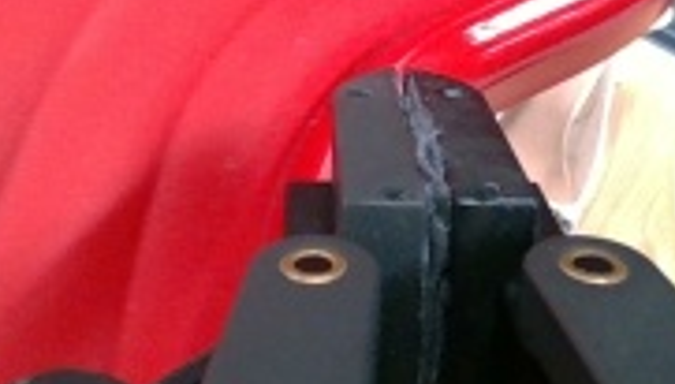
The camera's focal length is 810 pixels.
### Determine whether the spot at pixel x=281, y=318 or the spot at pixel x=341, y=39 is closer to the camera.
spot at pixel x=281, y=318

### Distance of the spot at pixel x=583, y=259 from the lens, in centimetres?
7.7

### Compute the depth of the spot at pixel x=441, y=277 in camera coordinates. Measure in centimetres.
8.6

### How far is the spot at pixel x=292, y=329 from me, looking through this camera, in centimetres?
6.7

